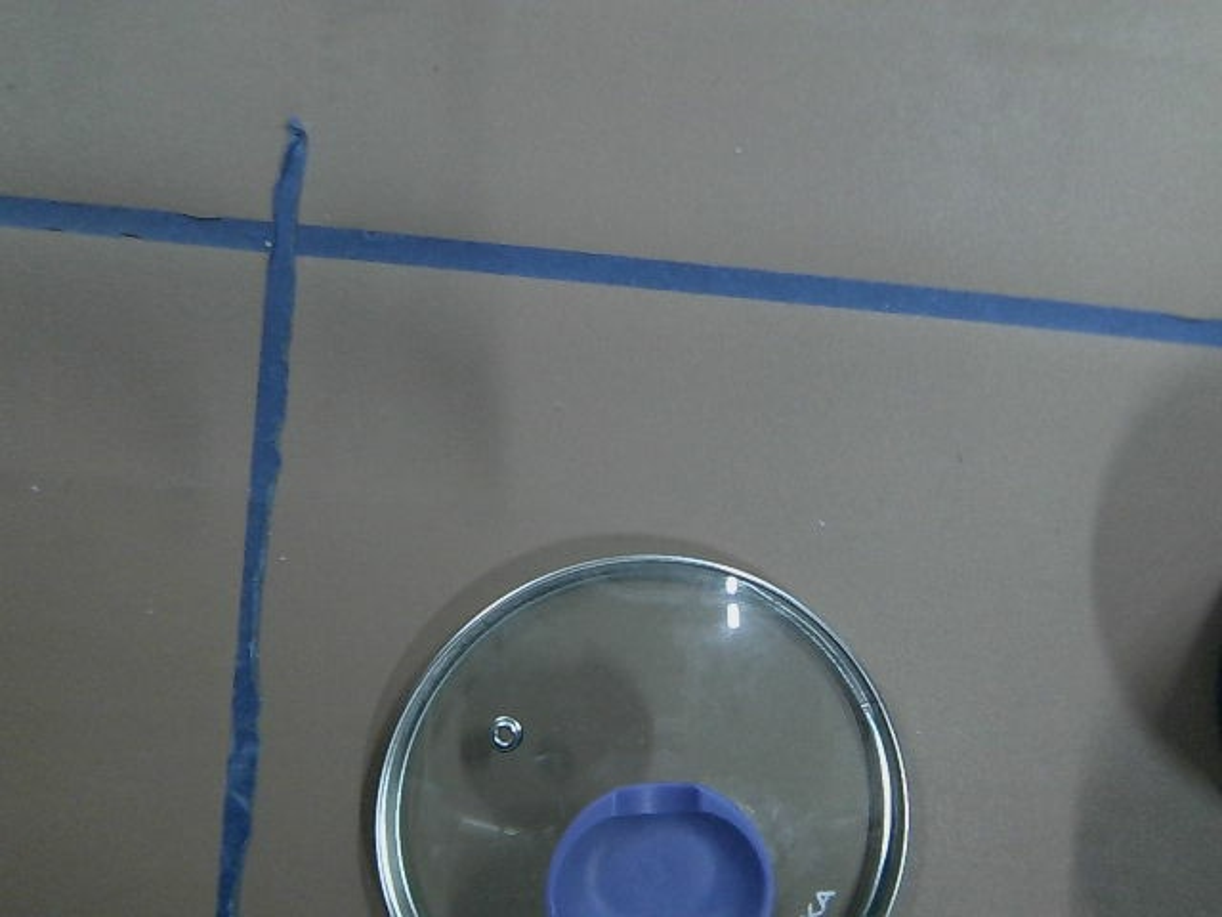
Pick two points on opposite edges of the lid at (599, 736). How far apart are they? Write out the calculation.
Physical span ~ 16.6 cm
Endpoints: (394, 736), (892, 736)
Span in the image = 892 - 394 = 498 px
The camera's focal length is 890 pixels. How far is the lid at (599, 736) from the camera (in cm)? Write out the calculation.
Depth = focal length * physical span / span in the image = 890 * 16.6 / 498 = 29.7 cm
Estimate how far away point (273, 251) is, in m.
0.29
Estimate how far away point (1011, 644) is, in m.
0.30
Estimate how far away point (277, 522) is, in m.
0.29
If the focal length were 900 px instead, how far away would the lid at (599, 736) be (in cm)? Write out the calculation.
Depth = focal length * physical span / span in the image = 900 * 16.6 / 498 = 30.0 cm
